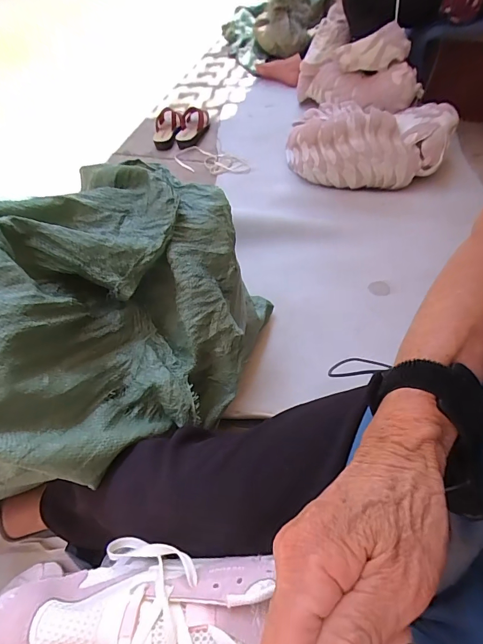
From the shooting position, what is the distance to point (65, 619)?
24.2 centimetres

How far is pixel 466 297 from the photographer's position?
235mm

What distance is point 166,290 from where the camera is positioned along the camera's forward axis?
0.59 meters

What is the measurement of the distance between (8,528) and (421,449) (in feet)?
1.96

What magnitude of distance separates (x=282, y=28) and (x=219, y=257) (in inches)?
69.96

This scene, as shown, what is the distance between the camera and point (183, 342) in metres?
0.53

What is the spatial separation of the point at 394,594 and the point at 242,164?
1.33 metres

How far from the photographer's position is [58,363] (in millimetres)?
439

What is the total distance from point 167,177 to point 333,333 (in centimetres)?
49.0

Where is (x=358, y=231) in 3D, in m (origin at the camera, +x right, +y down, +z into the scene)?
(0.322, -0.249, 1.044)

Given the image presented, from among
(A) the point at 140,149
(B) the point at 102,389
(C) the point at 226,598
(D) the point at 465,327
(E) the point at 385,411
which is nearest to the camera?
(E) the point at 385,411

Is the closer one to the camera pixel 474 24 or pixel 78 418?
pixel 78 418

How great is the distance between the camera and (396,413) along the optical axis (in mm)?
198

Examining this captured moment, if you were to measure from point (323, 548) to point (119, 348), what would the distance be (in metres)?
0.43

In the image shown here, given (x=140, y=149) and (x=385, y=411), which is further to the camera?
(x=140, y=149)

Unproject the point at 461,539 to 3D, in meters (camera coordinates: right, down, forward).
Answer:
(0.147, 0.146, 0.252)

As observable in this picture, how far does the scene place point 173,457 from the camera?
0.34 m

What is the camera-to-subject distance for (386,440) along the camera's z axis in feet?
0.63

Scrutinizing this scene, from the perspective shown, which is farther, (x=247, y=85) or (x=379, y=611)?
(x=247, y=85)

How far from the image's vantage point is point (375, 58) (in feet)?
4.04

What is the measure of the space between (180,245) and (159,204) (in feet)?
0.24

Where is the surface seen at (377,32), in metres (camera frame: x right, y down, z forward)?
(0.405, -0.862, 1.136)

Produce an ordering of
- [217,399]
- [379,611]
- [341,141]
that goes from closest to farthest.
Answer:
[379,611]
[217,399]
[341,141]
